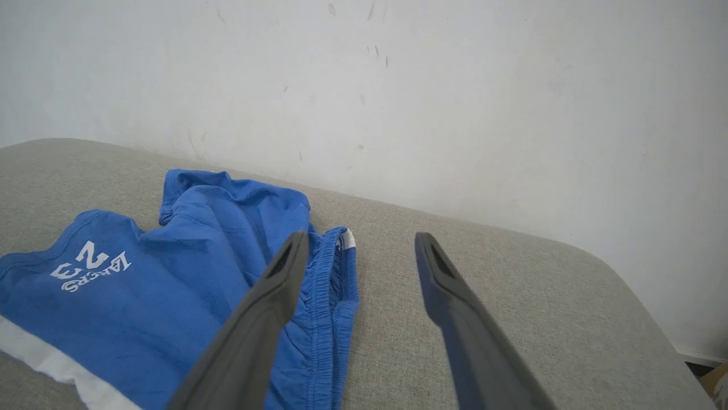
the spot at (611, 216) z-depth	19.5 inches
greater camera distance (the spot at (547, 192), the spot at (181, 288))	The spot at (547, 192)
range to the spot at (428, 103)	18.4 inches
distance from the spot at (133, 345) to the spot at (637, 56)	25.8 inches
